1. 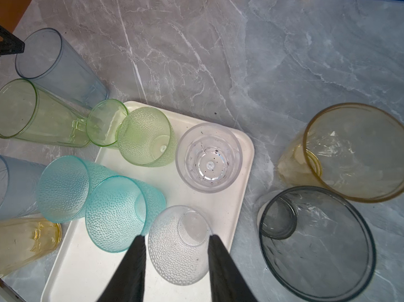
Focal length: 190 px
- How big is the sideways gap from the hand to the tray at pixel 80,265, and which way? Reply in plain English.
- It's 0.17m left.
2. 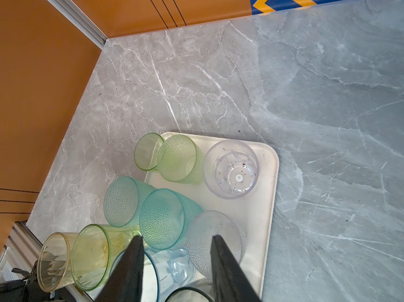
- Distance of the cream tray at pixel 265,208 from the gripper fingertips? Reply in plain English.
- Something like 0.27m.
